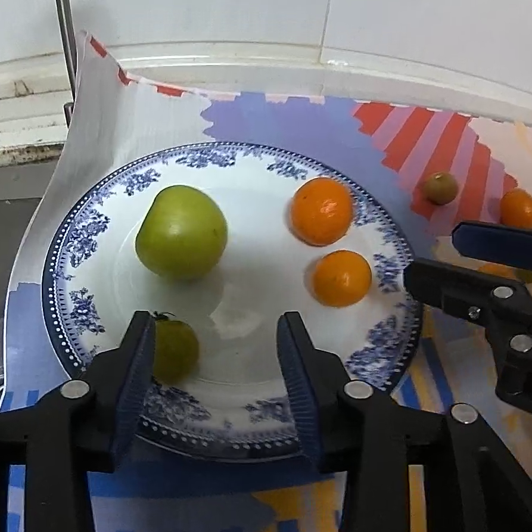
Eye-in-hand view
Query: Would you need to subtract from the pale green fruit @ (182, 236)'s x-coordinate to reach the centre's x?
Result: no
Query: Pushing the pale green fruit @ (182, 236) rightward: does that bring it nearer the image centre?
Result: yes
